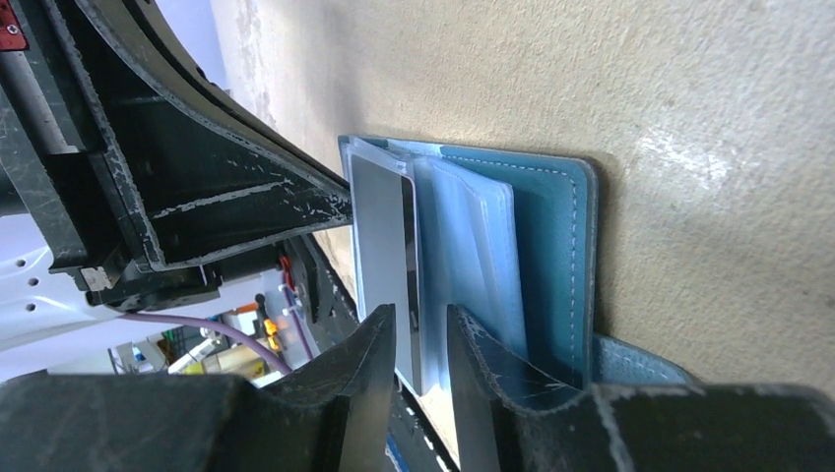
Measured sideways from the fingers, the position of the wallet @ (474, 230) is 0.6 in right.
